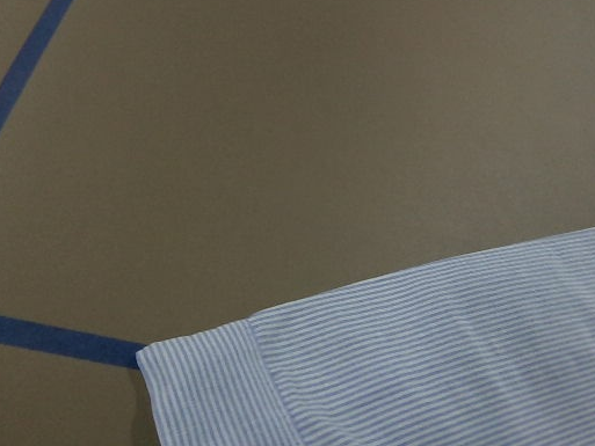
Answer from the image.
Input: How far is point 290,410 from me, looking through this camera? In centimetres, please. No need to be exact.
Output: About 19 cm
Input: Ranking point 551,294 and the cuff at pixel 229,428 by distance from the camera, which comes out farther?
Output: Point 551,294
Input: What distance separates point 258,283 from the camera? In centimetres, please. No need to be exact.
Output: About 22 cm
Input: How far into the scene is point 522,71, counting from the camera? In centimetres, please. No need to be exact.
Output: About 38 cm
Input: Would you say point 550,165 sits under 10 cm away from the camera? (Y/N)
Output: N
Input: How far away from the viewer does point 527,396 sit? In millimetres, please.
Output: About 227 mm
